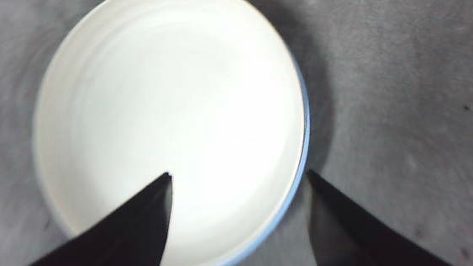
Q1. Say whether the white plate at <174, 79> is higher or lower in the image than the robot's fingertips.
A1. higher

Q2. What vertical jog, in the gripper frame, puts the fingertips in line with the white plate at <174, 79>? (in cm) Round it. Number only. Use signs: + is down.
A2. 2

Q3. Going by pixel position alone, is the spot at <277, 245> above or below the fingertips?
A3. below

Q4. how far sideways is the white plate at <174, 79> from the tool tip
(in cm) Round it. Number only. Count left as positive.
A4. 5

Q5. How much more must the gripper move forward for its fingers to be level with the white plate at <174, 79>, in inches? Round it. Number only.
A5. 7

